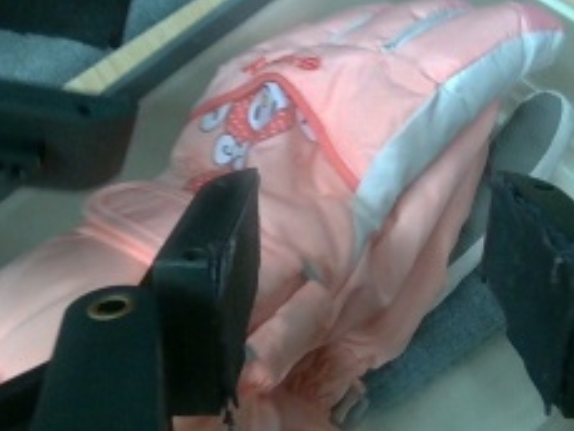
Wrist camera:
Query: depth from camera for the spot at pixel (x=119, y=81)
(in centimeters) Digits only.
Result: 21.1
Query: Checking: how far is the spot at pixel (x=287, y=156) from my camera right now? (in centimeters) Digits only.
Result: 14.7
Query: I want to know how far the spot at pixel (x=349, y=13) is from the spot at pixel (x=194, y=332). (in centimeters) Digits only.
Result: 15.2
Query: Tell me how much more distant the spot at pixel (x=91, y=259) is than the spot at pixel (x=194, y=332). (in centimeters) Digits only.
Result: 4.4
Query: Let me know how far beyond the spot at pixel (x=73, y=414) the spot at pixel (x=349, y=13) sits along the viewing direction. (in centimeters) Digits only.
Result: 13.9
